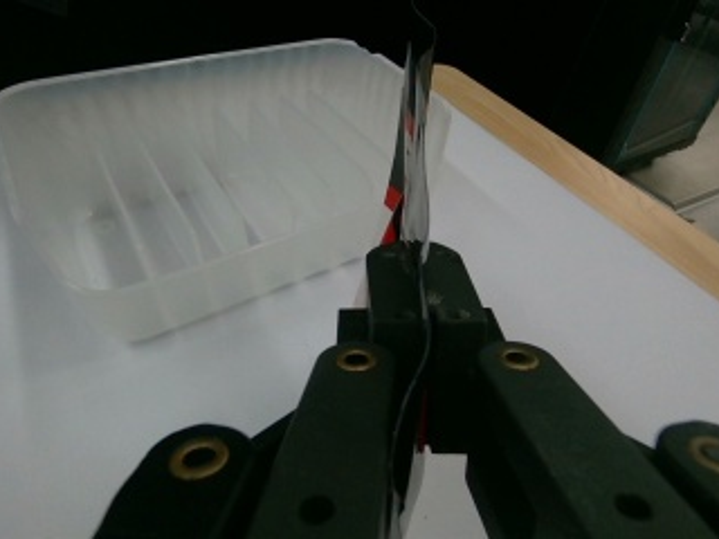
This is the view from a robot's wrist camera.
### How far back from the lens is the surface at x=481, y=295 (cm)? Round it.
It's roughly 31 cm from the lens.

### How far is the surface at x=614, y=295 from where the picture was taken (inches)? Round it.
That's 12 in.

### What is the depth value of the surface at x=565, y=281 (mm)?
The camera is 324 mm from the surface at x=565, y=281.

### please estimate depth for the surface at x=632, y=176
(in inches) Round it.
66 in from the camera.

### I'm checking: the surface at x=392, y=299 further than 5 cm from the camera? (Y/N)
Y

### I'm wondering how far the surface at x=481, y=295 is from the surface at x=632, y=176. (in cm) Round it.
Best guess: 168 cm.

